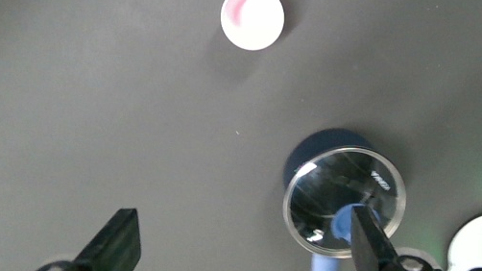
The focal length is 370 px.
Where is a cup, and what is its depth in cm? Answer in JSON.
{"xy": [253, 17], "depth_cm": 49.3}
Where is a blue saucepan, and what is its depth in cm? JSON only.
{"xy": [344, 188], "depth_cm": 51.8}
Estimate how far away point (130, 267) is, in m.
0.142
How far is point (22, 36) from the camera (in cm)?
50.6
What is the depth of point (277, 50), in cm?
53.7
